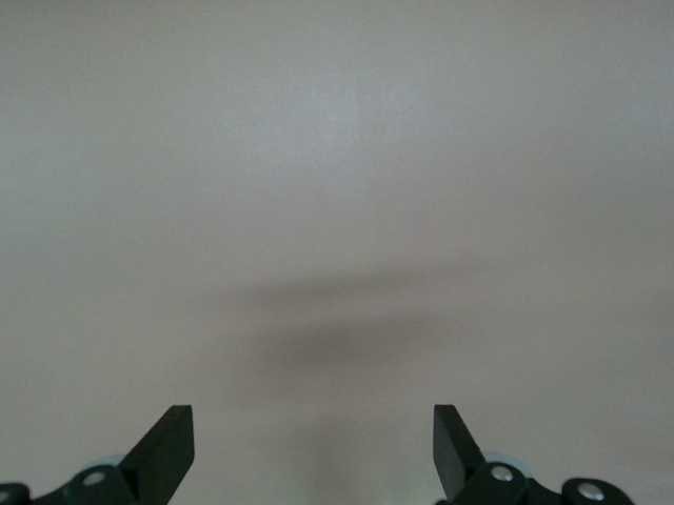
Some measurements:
Operator: Calculate the distance from the spot at pixel x=114, y=489 to the spot at pixel x=32, y=106. In centimetres, please. Roughly is fine.
Robot: 62 centimeters
Operator: Please tell me the depth of the spot at pixel x=306, y=421 as seen from the camera. In centimetres, please. Roughly is fine.
Robot: 62 centimeters
Operator: Could you estimate how far the spot at pixel x=32, y=106 is from the camera in centimetres? Roughly is fine.
Robot: 54 centimeters
Operator: Give the depth of the spot at pixel x=114, y=489 relative to the camera. In centimetres, please. Roughly is fine.
Robot: 10 centimeters
Operator: Determine whether the spot at pixel x=150, y=77 is positioned at a distance of less than 90 centimeters from the camera.
Robot: Yes
Operator: need distance the spot at pixel x=101, y=452 to the spot at pixel x=300, y=281
In centimetres, please. Roughly is fine.
Robot: 42 centimeters
Operator: I want to know how far the spot at pixel x=579, y=328 is from the camera. In centimetres, please. Roughly is fine.
Robot: 59 centimeters
Operator: The spot at pixel x=300, y=281 is how far from the camera in centimetres? Roughly is fine.
Robot: 58 centimeters
